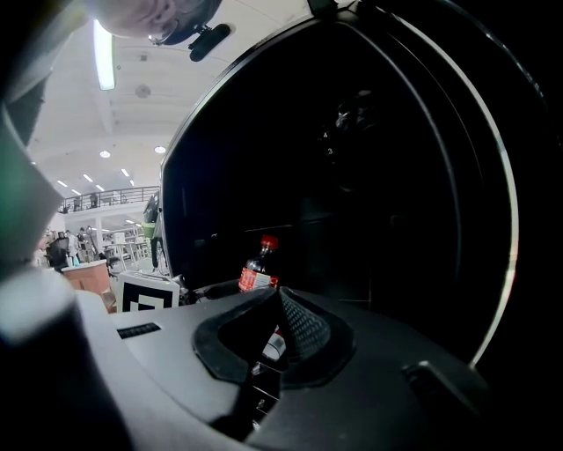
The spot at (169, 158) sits 213 mm from the camera.
